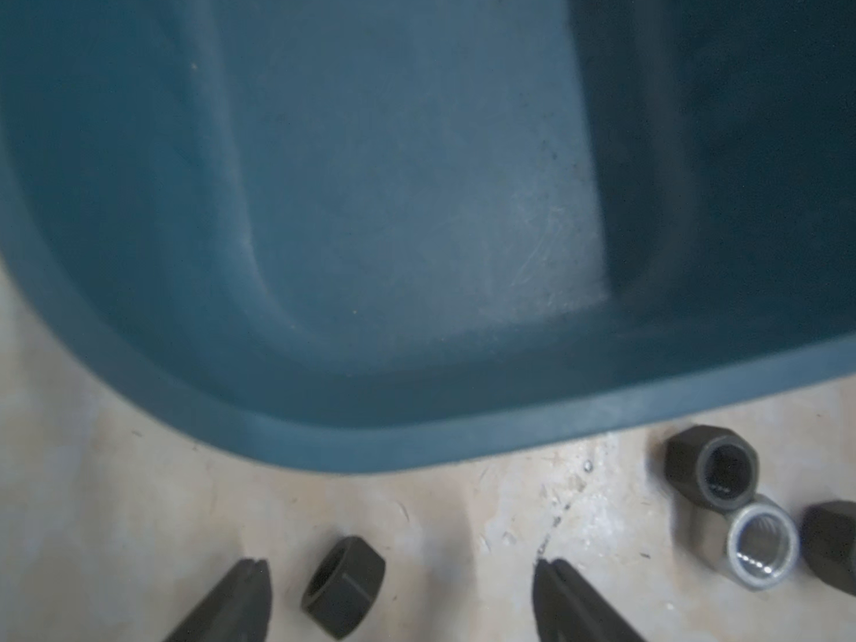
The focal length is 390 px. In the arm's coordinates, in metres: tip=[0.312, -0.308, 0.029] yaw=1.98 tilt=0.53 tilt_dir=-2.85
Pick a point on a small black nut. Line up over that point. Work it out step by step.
Small black nut: pixel (709, 457)
Spot straight below the gripper: (388, 557)
Error right in the image ≈ 0.097 m
Error up in the image ≈ 0.021 m
Image right, in the arm's axes = (cos(yaw), sin(yaw)) = (cos(1.98), sin(1.98)) = (-0.398, 0.917)
Image up, in the arm's axes = (-sin(yaw), cos(yaw)) = (-0.917, -0.398)
Move = error right × image right + error up × image up = 0.097 × (-0.398, 0.917) + 0.021 × (-0.917, -0.398) = (-0.058, 0.081) m
Goal = tip + move = (0.312, -0.308) + (-0.058, 0.081) = (0.254, -0.227) m
Length of the move = √((-0.058)² + 0.081²) = 0.100 m
Already lined up (within 0.02 m)? 0.100 ≥ 0.02, so no
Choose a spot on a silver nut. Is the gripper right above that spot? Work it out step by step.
Silver nut: pixel (748, 542)
Spot straight below the gripper: (388, 557)
Error right in the image ≈ 0.110 m
Error up in the image ≈ -0.003 m
Image right, in the arm's axes = (cos(yaw), sin(yaw)) = (cos(1.98), sin(1.98)) = (-0.398, 0.917)
Image up, in the arm's axes = (-sin(yaw), cos(yaw)) = (-0.917, -0.398)
Move = error right × image right + error up × image up = 0.110 × (-0.398, 0.917) + (-0.003) × (-0.917, -0.398) = (-0.041, 0.102) m
Goal = tip + move = (0.312, -0.308) + (-0.041, 0.102) = (0.271, -0.206) m
Length of the move = √((-0.041)² + 0.102²) = 0.110 m
Lined up (within 0.02 m)? 0.110 ≥ 0.02, so no
